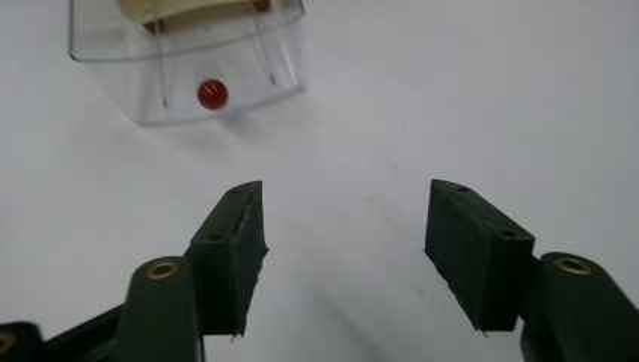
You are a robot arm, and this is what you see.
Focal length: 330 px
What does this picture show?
Two dark gripper fingers are open over a pale surface, with a clear plastic object that has a red round part near the top left.
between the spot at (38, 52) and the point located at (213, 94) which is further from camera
The spot at (38, 52).
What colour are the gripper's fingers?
Black or very dark grey
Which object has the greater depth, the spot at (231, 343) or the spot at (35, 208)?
The spot at (35, 208).
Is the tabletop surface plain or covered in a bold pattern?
Plain, with a few specks
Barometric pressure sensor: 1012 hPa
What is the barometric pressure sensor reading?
1012 hPa
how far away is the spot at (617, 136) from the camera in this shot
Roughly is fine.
8 inches.
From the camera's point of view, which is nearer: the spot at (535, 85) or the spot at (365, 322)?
The spot at (365, 322).
